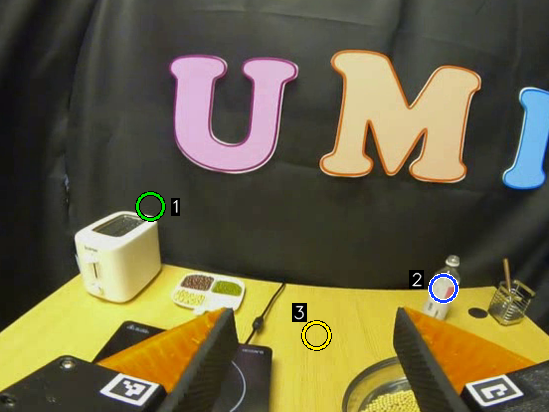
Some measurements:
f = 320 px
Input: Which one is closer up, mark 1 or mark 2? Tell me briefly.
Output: Mark 2 is in front.
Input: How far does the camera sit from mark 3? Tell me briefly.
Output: 57.5 cm.
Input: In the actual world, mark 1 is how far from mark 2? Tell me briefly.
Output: It's about 68.9 cm.
